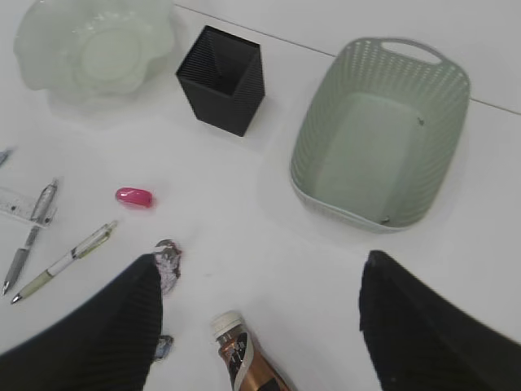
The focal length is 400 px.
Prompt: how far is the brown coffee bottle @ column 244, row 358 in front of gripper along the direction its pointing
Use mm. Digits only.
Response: 195

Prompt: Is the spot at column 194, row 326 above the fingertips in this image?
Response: no

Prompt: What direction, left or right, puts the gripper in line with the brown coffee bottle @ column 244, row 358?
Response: left

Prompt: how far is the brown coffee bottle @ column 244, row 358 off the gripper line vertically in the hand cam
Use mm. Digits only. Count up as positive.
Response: -258

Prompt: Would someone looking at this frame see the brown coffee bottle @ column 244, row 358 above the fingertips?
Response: no

